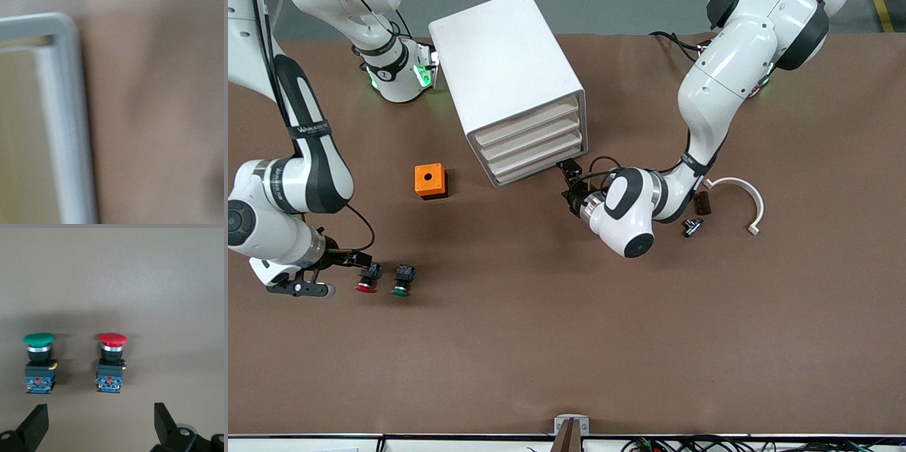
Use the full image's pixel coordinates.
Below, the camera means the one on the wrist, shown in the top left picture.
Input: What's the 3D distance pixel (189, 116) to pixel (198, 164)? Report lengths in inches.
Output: 1.0 inches.
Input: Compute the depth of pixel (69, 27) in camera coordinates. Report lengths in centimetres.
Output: 21.2 centimetres.
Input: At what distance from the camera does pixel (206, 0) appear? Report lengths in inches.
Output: 5.7 inches.
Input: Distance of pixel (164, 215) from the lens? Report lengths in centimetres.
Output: 19.4 centimetres.
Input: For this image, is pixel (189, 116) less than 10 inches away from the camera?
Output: Yep.
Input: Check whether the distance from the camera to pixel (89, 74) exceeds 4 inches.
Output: Yep.
